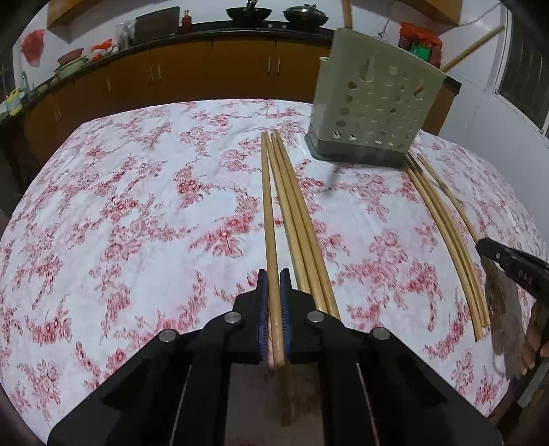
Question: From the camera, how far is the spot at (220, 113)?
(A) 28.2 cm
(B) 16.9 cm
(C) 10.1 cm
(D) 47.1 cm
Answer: A

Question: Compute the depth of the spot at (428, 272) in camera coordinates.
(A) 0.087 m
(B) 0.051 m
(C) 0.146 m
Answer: C

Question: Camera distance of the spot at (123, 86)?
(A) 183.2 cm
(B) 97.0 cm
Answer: B

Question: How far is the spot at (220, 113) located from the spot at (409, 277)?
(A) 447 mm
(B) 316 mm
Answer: B

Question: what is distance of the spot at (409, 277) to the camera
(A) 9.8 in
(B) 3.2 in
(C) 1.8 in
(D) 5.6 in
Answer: D

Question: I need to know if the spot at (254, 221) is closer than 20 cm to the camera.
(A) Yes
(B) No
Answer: A

